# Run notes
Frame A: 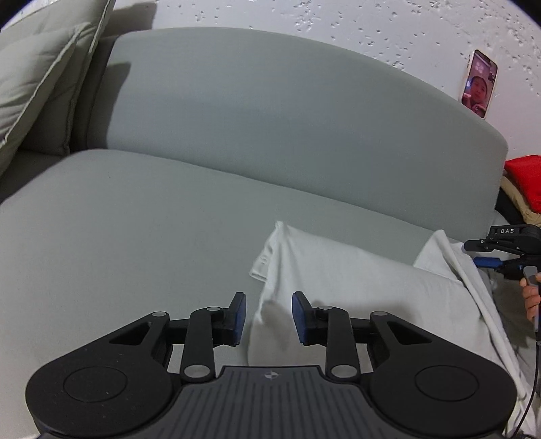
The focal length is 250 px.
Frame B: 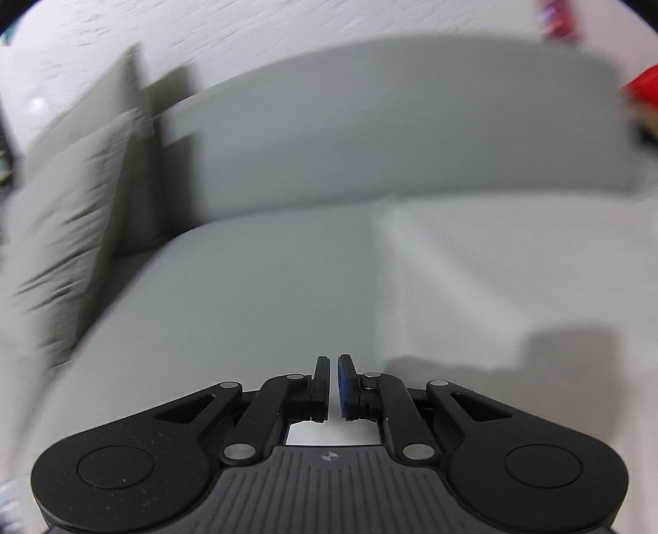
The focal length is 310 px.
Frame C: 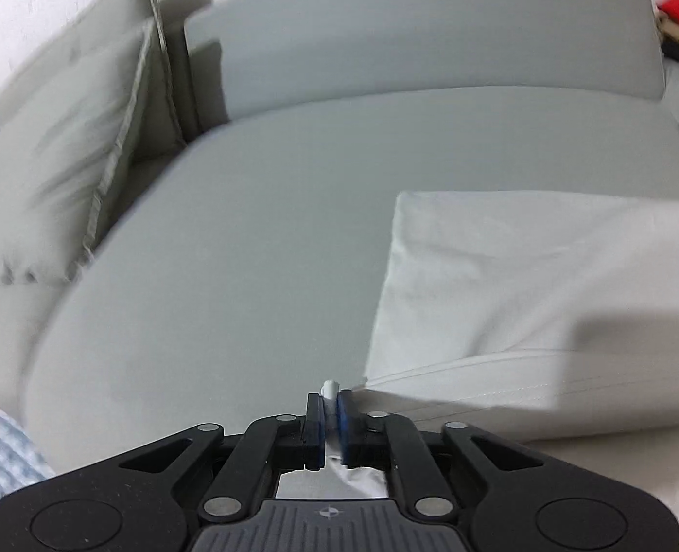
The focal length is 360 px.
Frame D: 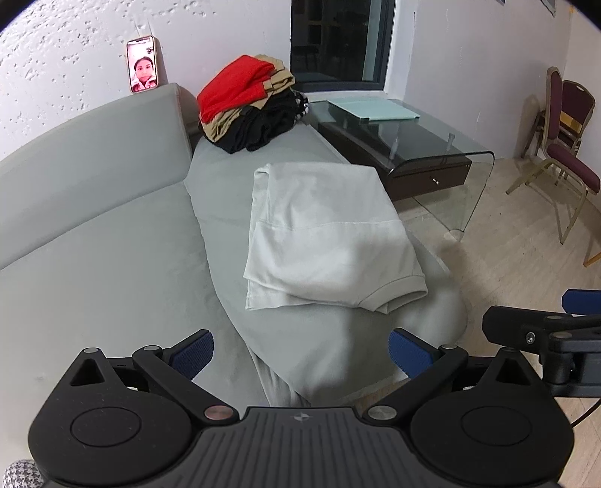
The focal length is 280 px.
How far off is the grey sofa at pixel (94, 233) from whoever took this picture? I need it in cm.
47.7 cm
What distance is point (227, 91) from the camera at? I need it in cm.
47.8 cm
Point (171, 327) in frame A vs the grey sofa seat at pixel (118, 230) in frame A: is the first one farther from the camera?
no
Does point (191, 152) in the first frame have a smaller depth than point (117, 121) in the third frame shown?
yes
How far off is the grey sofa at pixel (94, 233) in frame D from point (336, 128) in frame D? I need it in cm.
64.8 cm
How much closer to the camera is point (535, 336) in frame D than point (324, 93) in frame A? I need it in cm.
24.1 cm
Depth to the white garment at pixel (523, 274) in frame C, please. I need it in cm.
18.9 cm
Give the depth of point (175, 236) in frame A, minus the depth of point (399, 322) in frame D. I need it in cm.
-5.8 cm
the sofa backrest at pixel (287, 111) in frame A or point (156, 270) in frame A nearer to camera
point (156, 270) in frame A
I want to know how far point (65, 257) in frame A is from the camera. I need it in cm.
17.9 cm
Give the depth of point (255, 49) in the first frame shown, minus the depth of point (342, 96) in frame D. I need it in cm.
-52.0 cm
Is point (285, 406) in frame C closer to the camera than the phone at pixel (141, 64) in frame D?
yes
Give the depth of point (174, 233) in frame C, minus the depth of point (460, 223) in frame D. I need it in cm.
-61.7 cm
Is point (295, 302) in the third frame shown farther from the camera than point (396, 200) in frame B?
no
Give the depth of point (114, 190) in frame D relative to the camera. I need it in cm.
52.6 cm
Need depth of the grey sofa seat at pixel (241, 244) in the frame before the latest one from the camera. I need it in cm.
29.9 cm
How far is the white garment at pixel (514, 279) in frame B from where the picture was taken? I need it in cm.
23.6 cm
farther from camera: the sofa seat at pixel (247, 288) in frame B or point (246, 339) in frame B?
the sofa seat at pixel (247, 288) in frame B
